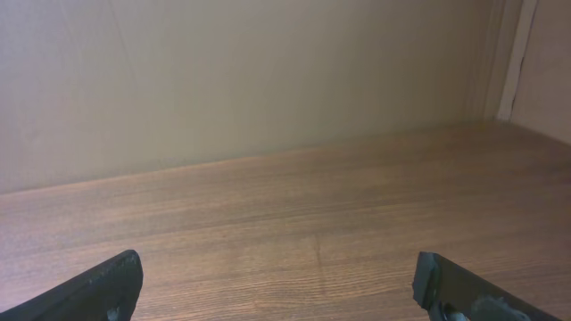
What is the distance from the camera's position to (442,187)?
43.9 cm

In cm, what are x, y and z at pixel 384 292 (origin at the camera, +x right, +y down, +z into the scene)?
(10.4, 13.5, 29.2)

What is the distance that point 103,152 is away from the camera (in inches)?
24.61

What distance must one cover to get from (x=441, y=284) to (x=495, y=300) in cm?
2.0

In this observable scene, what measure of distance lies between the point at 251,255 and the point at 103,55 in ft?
1.561

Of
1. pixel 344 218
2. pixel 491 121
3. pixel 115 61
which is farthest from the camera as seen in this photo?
pixel 491 121

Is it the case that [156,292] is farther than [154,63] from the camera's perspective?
No

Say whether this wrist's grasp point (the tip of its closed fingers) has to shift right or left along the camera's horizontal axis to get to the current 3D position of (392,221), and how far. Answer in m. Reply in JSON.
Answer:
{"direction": "right", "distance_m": 0.147}

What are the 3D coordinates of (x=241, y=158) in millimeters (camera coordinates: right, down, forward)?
(-91, -3, 635)

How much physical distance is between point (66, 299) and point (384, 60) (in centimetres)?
63.8

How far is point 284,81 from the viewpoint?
0.597 meters

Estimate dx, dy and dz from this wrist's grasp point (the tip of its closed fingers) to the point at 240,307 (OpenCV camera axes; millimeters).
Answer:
(-44, 118, 203)

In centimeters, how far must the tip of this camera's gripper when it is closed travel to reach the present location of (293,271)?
25.5

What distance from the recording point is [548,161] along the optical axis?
1.526ft

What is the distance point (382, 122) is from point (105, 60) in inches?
22.96

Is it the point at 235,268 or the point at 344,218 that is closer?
the point at 235,268

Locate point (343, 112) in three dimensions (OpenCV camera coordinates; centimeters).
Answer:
(13.4, -10.3, 63.5)

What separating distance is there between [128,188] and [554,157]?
765mm

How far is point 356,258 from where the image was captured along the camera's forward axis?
337 mm

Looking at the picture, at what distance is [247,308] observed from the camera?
0.296 metres

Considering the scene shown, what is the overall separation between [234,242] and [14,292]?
0.275 m

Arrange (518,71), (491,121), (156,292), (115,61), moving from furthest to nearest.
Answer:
(491,121)
(518,71)
(115,61)
(156,292)

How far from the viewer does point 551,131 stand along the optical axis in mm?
533

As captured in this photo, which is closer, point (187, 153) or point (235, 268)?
point (235, 268)

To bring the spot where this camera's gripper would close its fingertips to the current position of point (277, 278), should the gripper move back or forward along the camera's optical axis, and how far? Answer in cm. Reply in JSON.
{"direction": "forward", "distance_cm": 23.0}

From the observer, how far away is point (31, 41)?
0.525 m

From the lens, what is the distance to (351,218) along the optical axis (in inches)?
15.83
